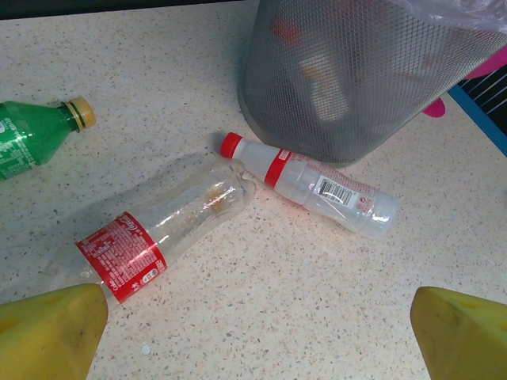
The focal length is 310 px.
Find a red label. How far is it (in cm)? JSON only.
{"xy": [120, 251], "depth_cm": 23.3}
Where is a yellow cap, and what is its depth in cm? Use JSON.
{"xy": [78, 106], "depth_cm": 29.6}
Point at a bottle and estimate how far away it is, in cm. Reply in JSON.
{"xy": [363, 209], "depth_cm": 32.6}
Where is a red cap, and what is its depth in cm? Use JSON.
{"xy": [233, 138], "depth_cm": 35.2}
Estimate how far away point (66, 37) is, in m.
0.386
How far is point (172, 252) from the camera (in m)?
0.265
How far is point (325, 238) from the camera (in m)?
0.361
